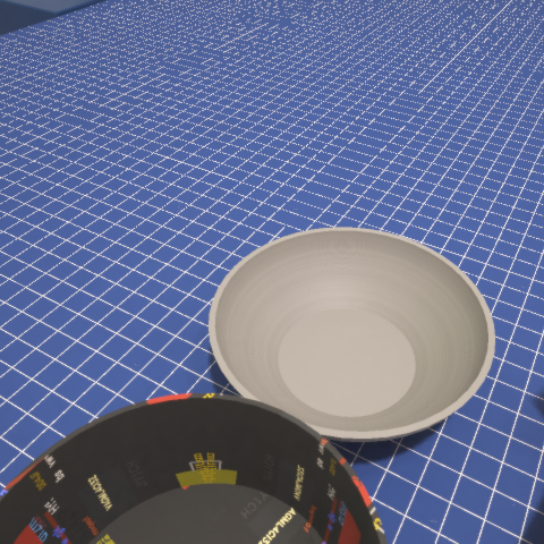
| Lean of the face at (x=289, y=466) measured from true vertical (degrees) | 6 |
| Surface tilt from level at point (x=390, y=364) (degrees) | 0 |
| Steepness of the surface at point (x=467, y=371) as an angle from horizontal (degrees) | 55 |
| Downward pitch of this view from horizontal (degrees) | 42 |
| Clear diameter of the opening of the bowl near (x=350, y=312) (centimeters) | 12.0 |
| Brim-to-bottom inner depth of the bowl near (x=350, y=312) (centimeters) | 3.2 |
